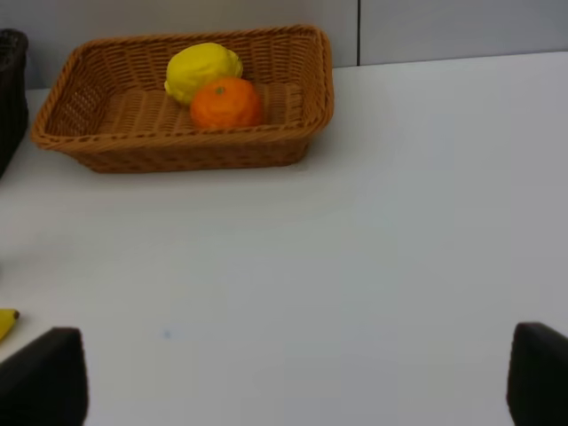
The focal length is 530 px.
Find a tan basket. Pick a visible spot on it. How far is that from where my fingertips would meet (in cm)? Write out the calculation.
Where the fingertips would meet: pixel (304, 353), depth ≈ 12.0 cm
Tan basket: pixel (106, 146), depth ≈ 51.0 cm
Forward = object depth - fingertip depth = 51.0 - 12.0 = 39.0 cm
Right of the fingertips ≈ -17.3 cm
Down from the fingertips ≈ -9.6 cm
Total distance = √(forward² + right² + down²) = √(39.0² + (-17.3)² + (-9.6)²) = 43.7 cm
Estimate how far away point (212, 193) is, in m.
0.55
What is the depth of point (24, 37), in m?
0.61
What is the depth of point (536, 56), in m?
0.66
